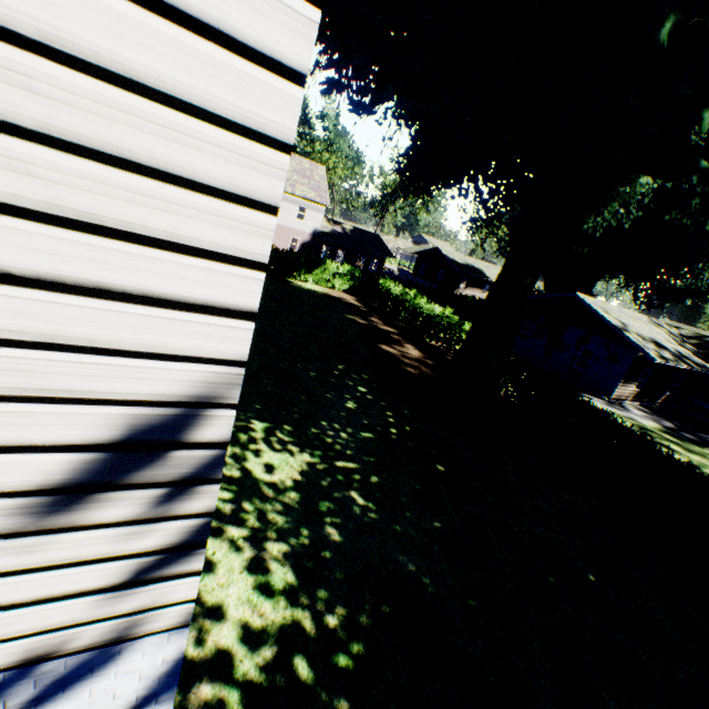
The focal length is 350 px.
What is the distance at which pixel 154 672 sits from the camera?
167 cm

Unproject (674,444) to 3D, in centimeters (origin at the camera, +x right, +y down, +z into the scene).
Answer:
(1682, 475, 1866)

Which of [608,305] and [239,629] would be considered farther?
[608,305]

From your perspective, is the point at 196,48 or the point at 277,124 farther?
the point at 277,124

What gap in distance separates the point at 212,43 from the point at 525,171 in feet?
25.3

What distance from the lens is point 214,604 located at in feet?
16.5

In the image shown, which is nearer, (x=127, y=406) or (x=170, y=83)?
(x=170, y=83)

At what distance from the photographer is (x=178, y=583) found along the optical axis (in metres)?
1.49

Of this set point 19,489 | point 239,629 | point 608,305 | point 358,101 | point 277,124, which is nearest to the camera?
point 277,124

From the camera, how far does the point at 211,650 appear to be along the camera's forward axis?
14.8ft

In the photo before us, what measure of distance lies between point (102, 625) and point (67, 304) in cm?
134

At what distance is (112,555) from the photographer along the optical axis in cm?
130

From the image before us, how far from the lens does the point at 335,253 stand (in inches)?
1735

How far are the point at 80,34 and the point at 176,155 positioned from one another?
10.2 inches

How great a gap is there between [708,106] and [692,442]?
22.9m

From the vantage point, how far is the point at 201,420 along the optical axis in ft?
4.01

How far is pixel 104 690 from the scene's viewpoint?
1.58 metres

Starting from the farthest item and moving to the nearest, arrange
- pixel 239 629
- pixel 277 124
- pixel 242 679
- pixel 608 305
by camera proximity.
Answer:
1. pixel 608 305
2. pixel 239 629
3. pixel 242 679
4. pixel 277 124

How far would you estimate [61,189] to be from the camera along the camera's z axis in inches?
32.7

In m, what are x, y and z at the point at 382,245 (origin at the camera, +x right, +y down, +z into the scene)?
(3.83, -14.79, 48.06)

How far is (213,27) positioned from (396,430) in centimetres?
1103

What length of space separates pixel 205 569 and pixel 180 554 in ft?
16.3

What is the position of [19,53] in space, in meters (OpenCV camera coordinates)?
(-0.68, -0.61, 0.72)
